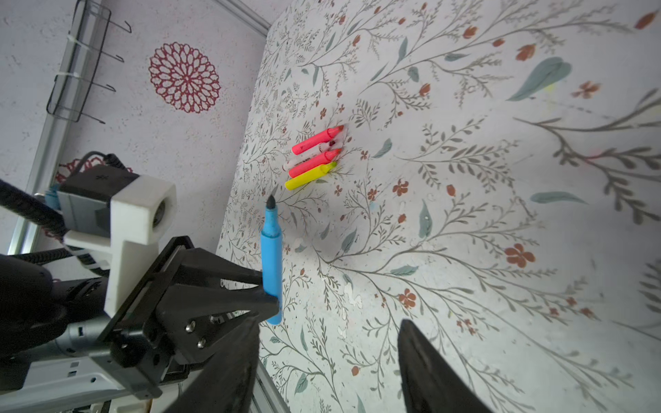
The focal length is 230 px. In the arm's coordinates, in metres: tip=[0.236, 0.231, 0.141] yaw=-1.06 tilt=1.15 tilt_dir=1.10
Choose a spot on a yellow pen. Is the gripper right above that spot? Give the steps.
Yellow pen: pixel (320, 171)
Going straight down, the gripper lands at: (460, 319)
Error right in the picture ≈ -0.142 m
Error up in the picture ≈ 0.171 m
Picture right, in the arm's axes = (cos(yaw), sin(yaw)) = (cos(-1.06), sin(-1.06)) = (0.489, -0.872)
Picture up, in the arm's axes = (-sin(yaw), cos(yaw)) = (0.872, 0.489)
Move = error right · picture right + error up · picture up = -0.142 · (0.489, -0.872) + 0.171 · (0.872, 0.489) = (0.080, 0.207) m
Goal = tip + move = (0.236, 0.231) + (0.080, 0.207) = (0.316, 0.438) m
Length of the move = √(0.080² + 0.207²) = 0.222 m
Lined up (within 0.02 m)? 0.222 ≥ 0.02, so no
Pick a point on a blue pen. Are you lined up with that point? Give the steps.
Blue pen: pixel (272, 234)
Going straight down, the gripper lands at: (460, 319)
Error right in the picture ≈ -0.058 m
Error up in the picture ≈ 0.051 m
Picture right, in the arm's axes = (cos(yaw), sin(yaw)) = (cos(-1.06), sin(-1.06)) = (0.489, -0.872)
Picture up, in the arm's axes = (-sin(yaw), cos(yaw)) = (0.872, 0.489)
Move = error right · picture right + error up · picture up = -0.058 · (0.489, -0.872) + 0.051 · (0.872, 0.489) = (0.016, 0.076) m
Goal = tip + move = (0.236, 0.231) + (0.016, 0.076) = (0.252, 0.307) m
Length of the move = √(0.016² + 0.076²) = 0.078 m
Lined up (within 0.02 m)? 0.078 ≥ 0.02, so no
